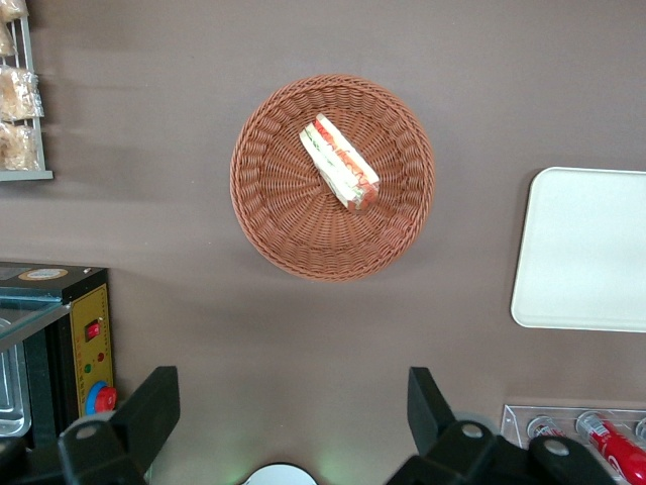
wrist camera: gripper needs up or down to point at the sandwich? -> Needs to go up.
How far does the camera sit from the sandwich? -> 0.512 metres from the camera.
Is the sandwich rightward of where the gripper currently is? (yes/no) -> Yes
